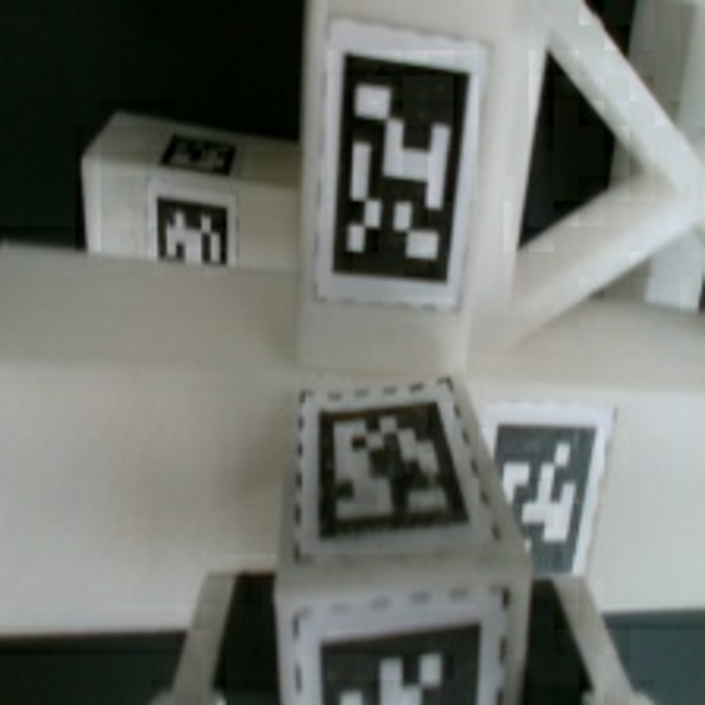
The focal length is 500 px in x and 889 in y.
From where this photo was taken, how far away is pixel (162,92)? Roughly is fine. Answer: 167 mm from the camera.
Give the depth of pixel (39,492) relative to the camera. Roughly is fine. Answer: About 81 mm.
which of pixel (344,344) and pixel (64,61) does the camera see from farther away Answer: I think pixel (64,61).
what is distance between pixel (162,92) and pixel (332,209)
Roughly is fine. Answer: Close to 116 mm.
